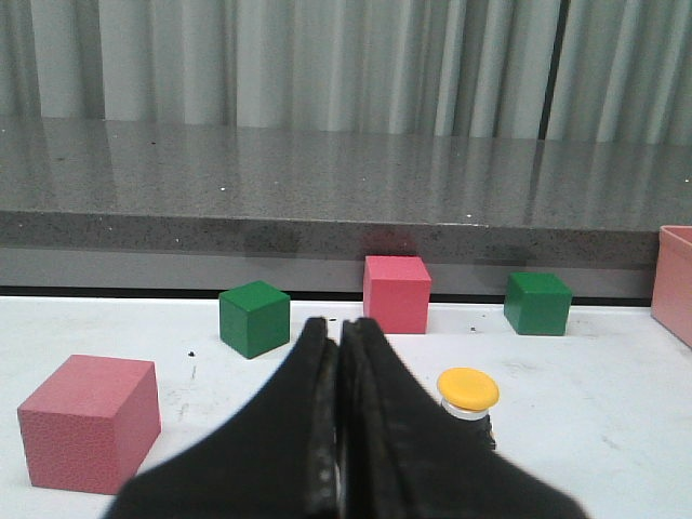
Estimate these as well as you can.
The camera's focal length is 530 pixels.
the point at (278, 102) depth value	114.6 cm
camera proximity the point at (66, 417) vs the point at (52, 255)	the point at (66, 417)
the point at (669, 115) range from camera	121.3 cm
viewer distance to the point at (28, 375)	43.8 cm
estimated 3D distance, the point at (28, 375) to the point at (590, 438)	44.7 cm
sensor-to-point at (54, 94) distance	109.0 cm
